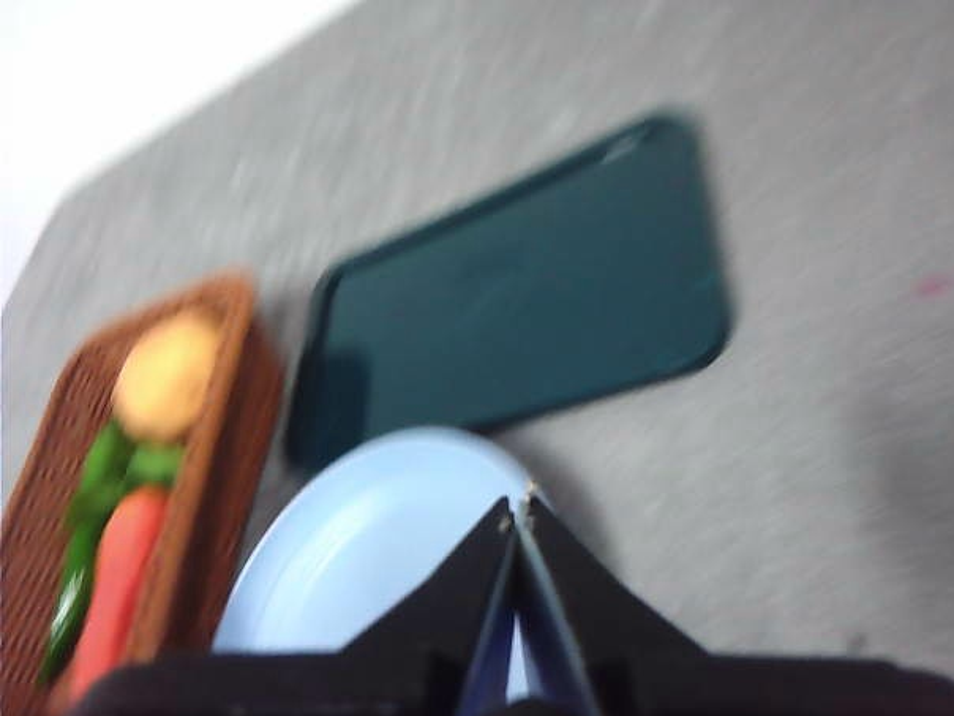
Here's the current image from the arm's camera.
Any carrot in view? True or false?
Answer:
True
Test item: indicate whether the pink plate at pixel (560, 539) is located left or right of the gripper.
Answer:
Not in view
